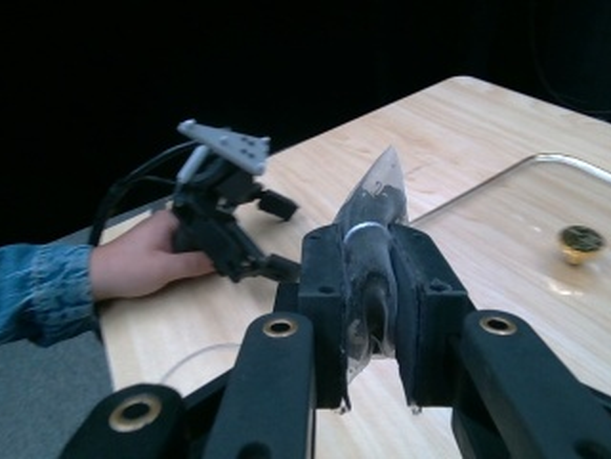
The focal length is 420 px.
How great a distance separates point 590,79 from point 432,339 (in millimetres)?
1663

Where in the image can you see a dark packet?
[373, 251]

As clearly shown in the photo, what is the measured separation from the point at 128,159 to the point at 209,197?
2.932ft

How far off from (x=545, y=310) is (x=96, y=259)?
381mm

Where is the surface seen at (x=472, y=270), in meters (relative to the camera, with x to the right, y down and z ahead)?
(0.146, 0.036, 0.356)

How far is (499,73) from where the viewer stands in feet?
4.976

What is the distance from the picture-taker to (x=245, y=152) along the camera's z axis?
0.335 m

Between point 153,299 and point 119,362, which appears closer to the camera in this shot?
point 119,362

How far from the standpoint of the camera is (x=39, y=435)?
1073mm

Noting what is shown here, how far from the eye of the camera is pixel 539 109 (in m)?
0.527

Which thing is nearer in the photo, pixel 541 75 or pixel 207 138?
pixel 207 138

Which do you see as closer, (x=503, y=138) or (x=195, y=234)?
(x=195, y=234)

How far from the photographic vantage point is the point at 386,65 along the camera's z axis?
4.573ft

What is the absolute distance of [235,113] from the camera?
4.007ft

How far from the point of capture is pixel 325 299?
75 mm

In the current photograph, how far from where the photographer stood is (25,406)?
114.4 cm

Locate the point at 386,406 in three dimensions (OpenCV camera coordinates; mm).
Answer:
(56, 122, 284)

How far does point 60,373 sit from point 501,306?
1267mm
